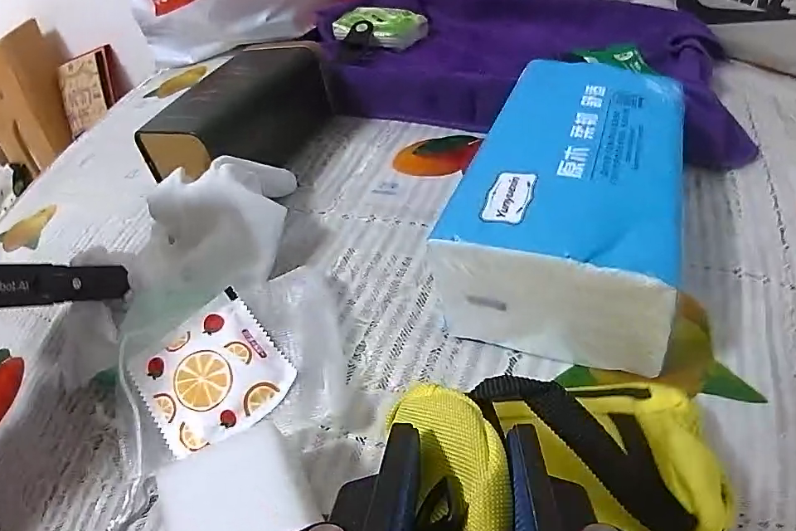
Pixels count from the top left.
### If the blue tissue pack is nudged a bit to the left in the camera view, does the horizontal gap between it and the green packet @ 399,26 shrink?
yes

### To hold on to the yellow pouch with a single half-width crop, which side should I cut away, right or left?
left

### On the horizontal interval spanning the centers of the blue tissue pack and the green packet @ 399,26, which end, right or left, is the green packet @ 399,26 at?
left

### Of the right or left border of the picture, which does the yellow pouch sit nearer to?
right

